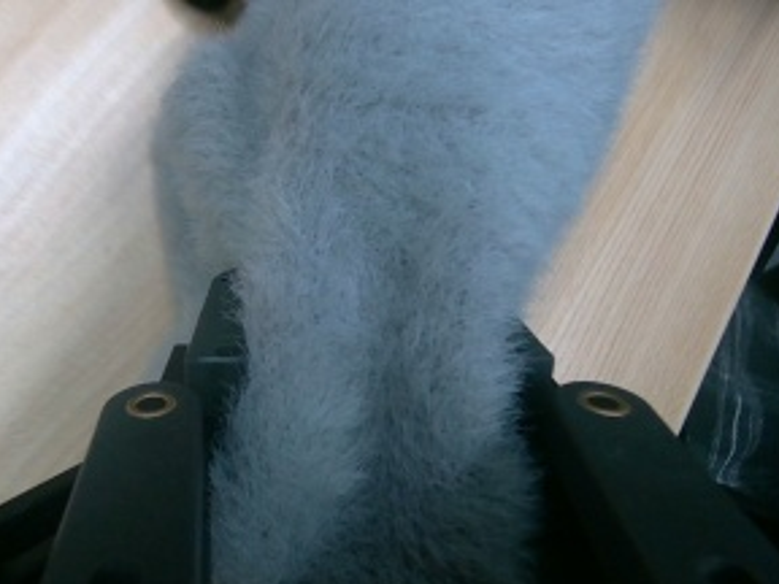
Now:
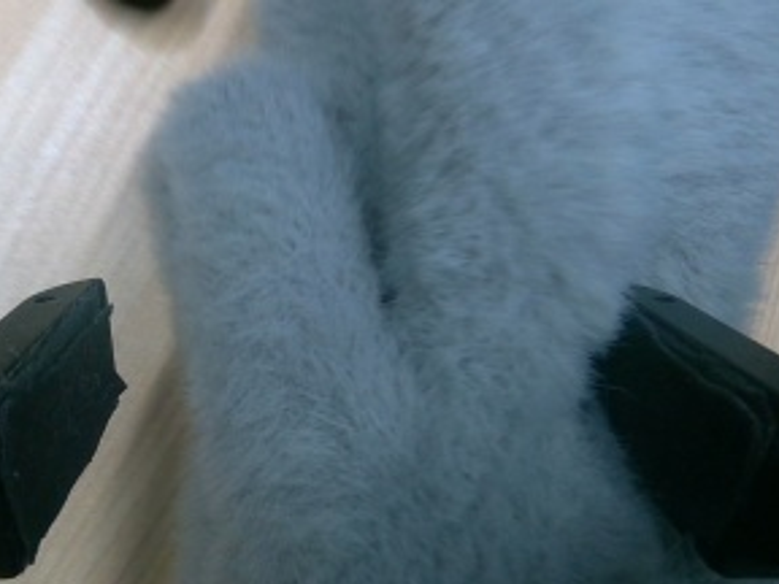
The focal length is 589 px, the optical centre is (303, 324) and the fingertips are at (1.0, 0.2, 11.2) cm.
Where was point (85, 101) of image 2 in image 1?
[145, 66]
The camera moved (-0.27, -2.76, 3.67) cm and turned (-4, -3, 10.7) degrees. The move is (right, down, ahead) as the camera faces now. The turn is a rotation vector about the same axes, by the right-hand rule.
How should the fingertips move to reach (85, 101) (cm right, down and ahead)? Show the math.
In image 1: (145, 66)
Lens distortion: small
Corrected for the turn = (145, 66) rotated by (4, 3, -10.7) degrees = (124, 52)
Disparity in y = 52 - 101 = -49 px
Pixels from centre = 52 - 324 = -272 px
Depth = (focal length * move down - pixels from centre * move ahead) / disparity = (589 * (-2.76) - (-272) * 3.67) / (-49) = (-1625.64 - (-998.24)) / (-49) = -627.4 / (-49) = 12.8 cm
Right of the camera = (x - centre x) * depth / focal length = (85 - 303) * 12.8 / 589 = -4.7 cm
Down from the camera = (y - centre y) * depth / focal length = (101 - 324) * 12.8 / 589 = -4.8 cm
Offset = (right, down, depth) - fingertips = (-4.7, -4.8, 12.8) - (1.0, 0.2, 11.2) = (-5.7, -5.0, 1.6) cm
Between the fingers? no
